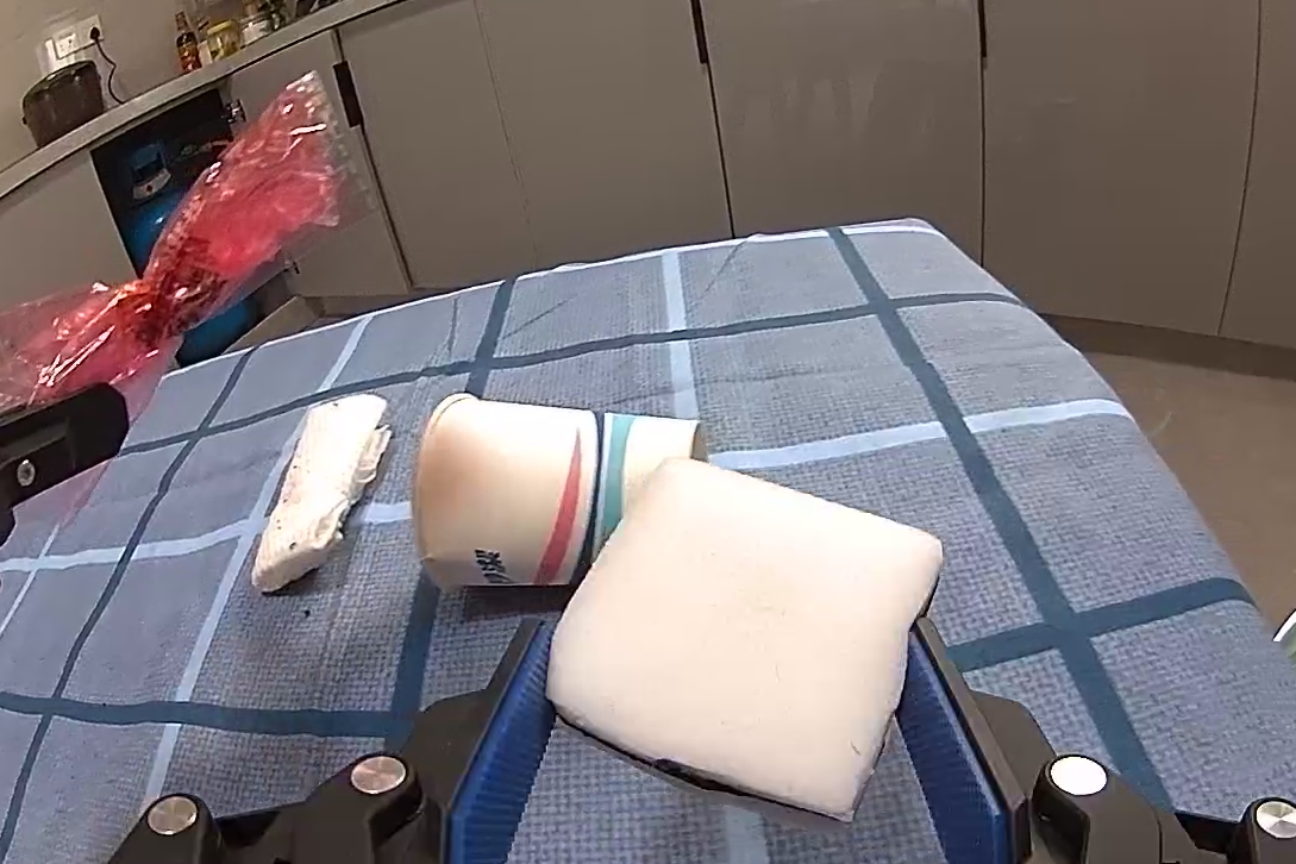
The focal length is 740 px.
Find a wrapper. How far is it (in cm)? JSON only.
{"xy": [286, 183], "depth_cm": 13.5}
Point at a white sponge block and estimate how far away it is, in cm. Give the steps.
Pixel: (734, 634)
Edge pixels: (583, 581), (901, 683)
Size in the image = √((901 - 583)² + (683 - 581)²) = 334 px
Actual size ≈ 5.5 cm
Distance from the camera = focal length × actual size / size in the image = 740 × 5.5 / 334 = 12.2 cm
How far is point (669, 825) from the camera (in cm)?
17.6
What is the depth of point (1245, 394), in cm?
99.8
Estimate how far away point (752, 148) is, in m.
1.120
